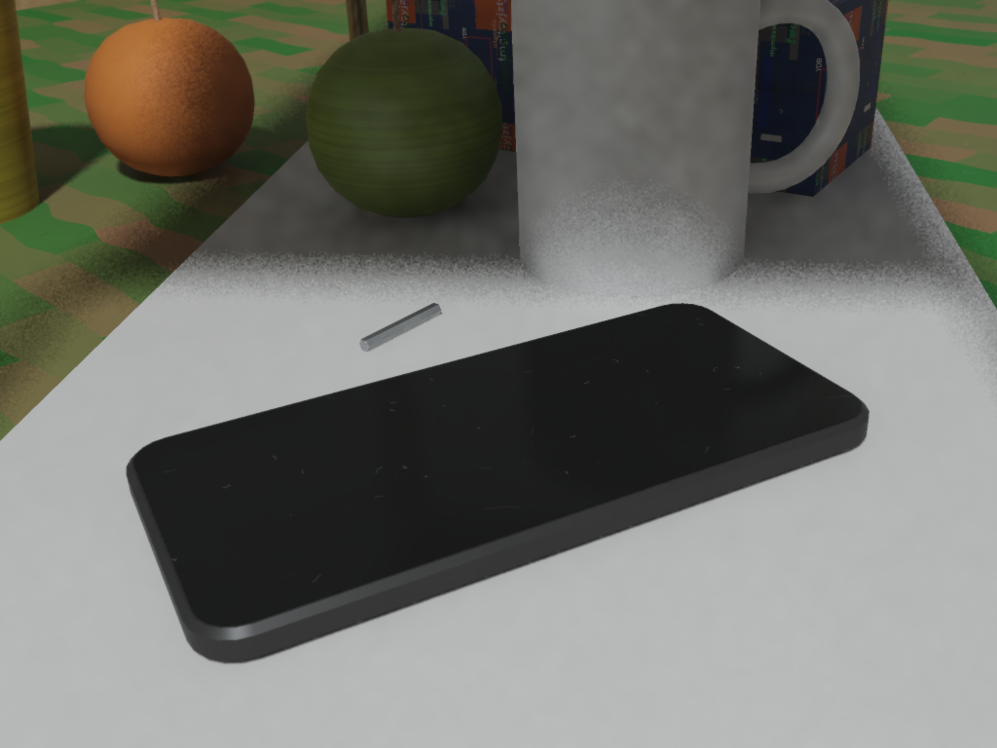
The distance from the camera to the mug @ [653, 135] is 31.3 cm.
The actual distance between the phone @ [468, 471] and the mug @ [653, 135] is close to 12.6 cm.
Looking through the camera, the phone @ [468, 471] is about 23.9 cm away.
The depth at the spot at pixel [973, 119] is 51.5 cm.
The spot at pixel [973, 119] lies at a distance from the spot at pixel [349, 426] of about 38.5 cm.
Measured from the camera, the spot at pixel [349, 426] is 25.9 cm away.
Of the spot at pixel [55, 18] and the spot at pixel [361, 479], nearest the camera position is the spot at pixel [361, 479].
The vector from the spot at pixel [674, 376] to the spot at pixel [361, 479] has a length of 8.4 cm.
